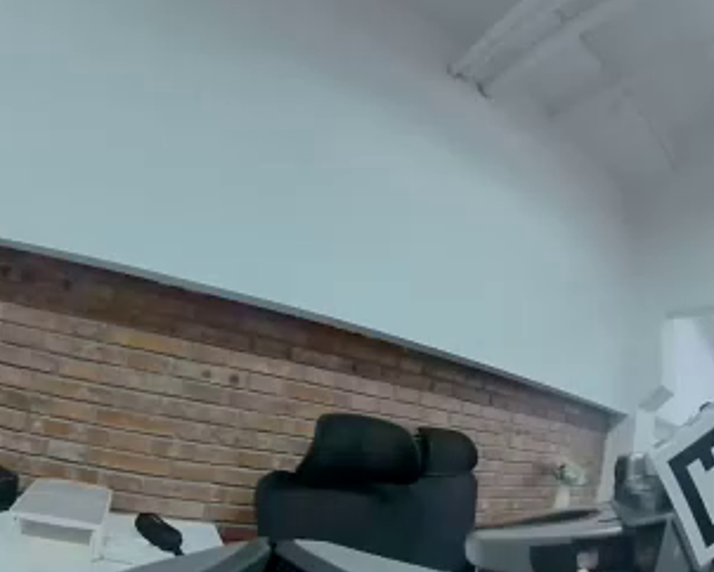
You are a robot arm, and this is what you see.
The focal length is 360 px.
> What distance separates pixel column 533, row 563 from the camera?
15.6 cm
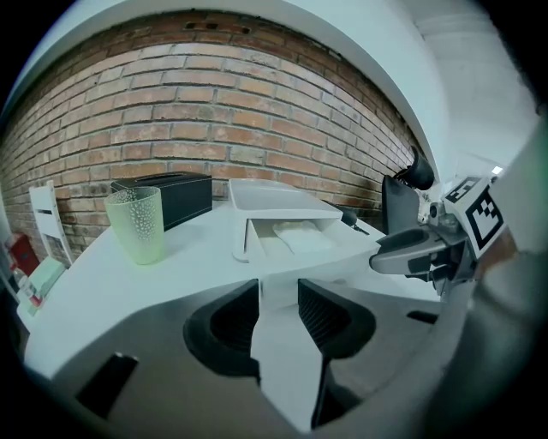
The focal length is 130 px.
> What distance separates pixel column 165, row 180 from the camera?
19.9 cm
